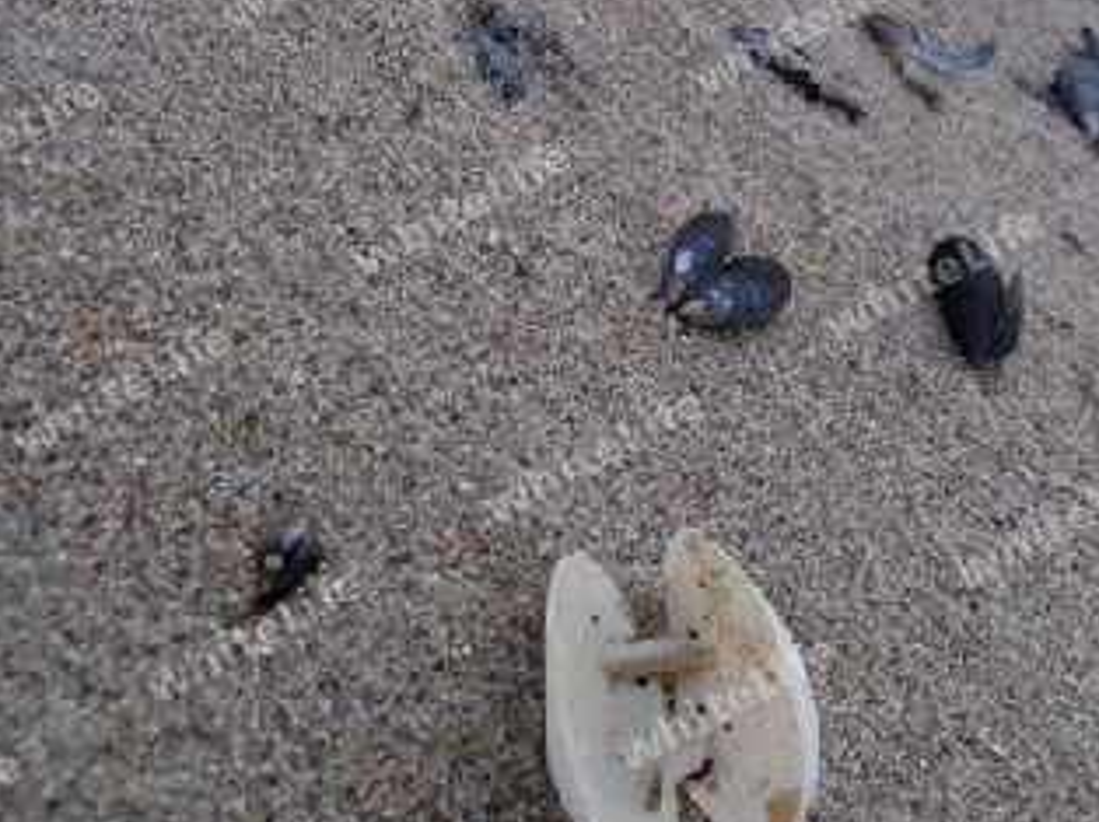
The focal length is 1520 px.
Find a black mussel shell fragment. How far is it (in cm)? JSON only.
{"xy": [978, 302], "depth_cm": 43.3}
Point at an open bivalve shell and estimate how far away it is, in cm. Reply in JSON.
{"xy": [677, 715], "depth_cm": 30.7}
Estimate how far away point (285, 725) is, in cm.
30.6
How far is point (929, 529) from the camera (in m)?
0.389
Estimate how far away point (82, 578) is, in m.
0.306
